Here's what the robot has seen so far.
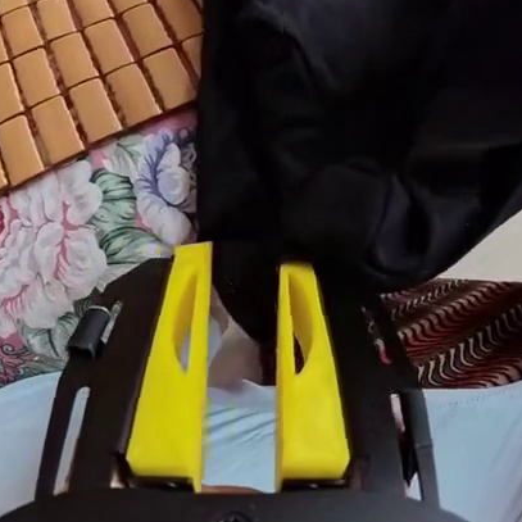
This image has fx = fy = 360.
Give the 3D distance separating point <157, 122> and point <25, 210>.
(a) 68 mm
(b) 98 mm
b
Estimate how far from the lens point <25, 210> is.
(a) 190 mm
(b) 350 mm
a
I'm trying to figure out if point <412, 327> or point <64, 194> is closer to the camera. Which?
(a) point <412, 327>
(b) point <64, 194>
b
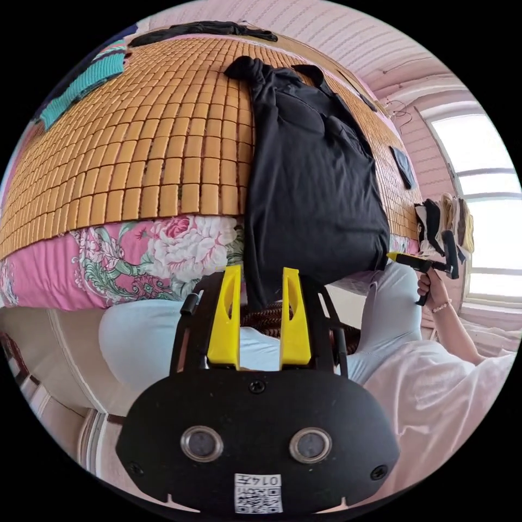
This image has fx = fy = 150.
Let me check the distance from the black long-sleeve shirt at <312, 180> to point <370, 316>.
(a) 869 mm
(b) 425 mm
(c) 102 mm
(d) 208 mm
b
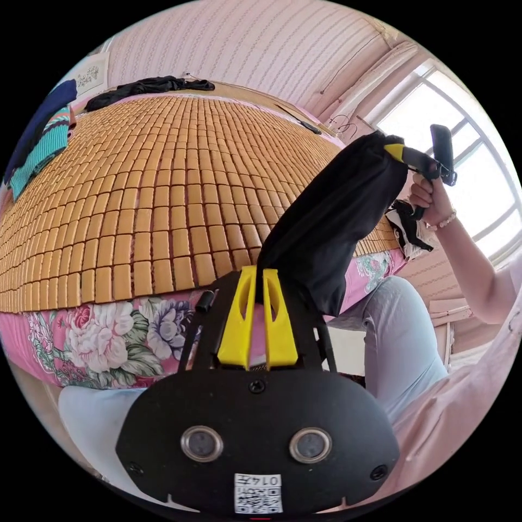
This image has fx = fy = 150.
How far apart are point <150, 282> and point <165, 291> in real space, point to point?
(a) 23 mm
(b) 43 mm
a
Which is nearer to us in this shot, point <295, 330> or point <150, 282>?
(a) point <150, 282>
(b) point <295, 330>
b
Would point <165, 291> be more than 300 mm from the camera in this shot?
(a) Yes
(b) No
b
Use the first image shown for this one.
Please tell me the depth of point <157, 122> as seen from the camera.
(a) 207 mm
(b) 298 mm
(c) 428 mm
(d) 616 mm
a
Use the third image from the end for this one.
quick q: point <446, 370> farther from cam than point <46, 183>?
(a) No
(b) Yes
b
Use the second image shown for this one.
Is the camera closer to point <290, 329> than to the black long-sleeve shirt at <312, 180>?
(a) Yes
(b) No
a
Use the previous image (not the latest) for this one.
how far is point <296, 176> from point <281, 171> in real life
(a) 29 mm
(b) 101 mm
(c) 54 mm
a
